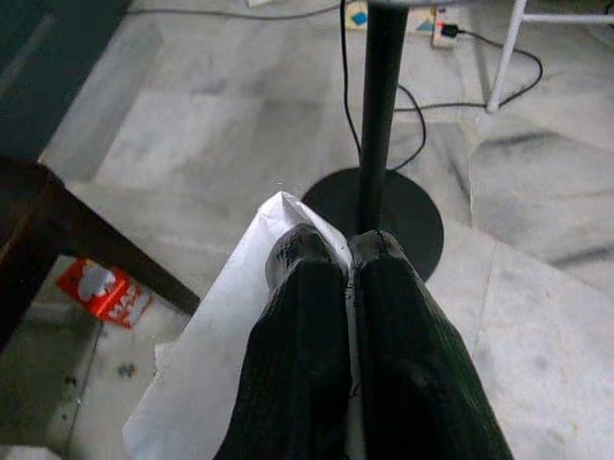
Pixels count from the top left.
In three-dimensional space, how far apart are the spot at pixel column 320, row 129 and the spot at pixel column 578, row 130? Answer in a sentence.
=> A string stretched from the spot at pixel column 320, row 129 to the spot at pixel column 578, row 130 would measure 54.6 cm.
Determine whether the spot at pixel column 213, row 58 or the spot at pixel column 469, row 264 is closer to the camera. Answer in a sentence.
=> When the spot at pixel column 213, row 58 and the spot at pixel column 469, row 264 are compared by distance to the camera, the closer is the spot at pixel column 469, row 264.
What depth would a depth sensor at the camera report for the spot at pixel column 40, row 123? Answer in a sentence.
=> Seen from the camera, the spot at pixel column 40, row 123 lies at a depth of 87.4 cm.
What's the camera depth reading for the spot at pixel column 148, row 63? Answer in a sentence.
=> The distance between the lens and the spot at pixel column 148, row 63 is 98.0 cm.
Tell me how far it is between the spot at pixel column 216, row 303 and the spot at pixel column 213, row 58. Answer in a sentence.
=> The spot at pixel column 216, row 303 and the spot at pixel column 213, row 58 sit about 100.0 cm from each other.
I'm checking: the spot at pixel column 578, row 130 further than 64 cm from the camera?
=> Yes
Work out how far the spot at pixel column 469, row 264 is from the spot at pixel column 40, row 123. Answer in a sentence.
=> The distance of the spot at pixel column 469, row 264 from the spot at pixel column 40, row 123 is about 95.9 cm.
